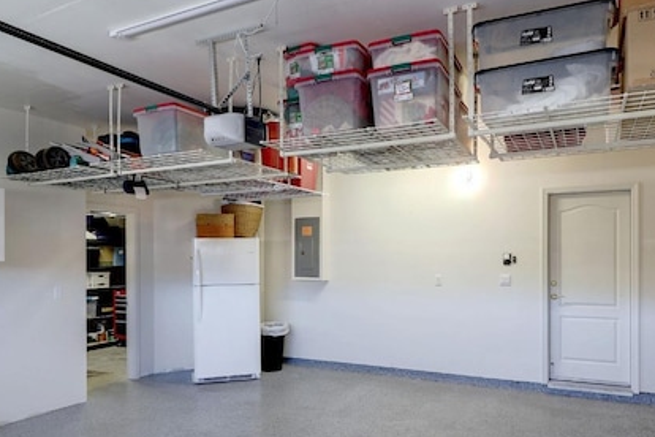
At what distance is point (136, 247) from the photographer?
5.77 meters

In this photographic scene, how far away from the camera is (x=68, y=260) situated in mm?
4795

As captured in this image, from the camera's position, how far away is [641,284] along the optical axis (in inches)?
156

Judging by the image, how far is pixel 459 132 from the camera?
8.84ft

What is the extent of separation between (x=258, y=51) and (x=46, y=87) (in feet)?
6.24

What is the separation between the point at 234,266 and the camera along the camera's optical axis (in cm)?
541

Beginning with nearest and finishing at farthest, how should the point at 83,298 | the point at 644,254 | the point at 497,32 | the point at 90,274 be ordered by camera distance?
the point at 497,32, the point at 644,254, the point at 83,298, the point at 90,274

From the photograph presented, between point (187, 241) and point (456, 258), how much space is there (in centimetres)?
341

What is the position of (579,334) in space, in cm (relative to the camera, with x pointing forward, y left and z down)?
(429, -258, 119)

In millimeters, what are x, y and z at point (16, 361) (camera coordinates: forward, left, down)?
(4331, 2728, 1297)

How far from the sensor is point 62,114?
463cm

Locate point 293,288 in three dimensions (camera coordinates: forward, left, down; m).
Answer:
(6.10, 0.43, 0.95)

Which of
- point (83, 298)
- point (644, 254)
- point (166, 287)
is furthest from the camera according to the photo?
point (166, 287)

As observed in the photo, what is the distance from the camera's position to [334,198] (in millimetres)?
5788

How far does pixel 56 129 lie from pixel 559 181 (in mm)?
4929

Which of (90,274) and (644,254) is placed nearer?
(644,254)

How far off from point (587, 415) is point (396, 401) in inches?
68.4

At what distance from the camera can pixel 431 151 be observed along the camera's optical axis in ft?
9.21

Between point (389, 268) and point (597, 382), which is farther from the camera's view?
point (389, 268)

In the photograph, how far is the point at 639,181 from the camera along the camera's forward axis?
403 centimetres

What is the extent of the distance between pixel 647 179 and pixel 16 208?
18.9ft

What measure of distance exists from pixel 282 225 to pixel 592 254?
382cm
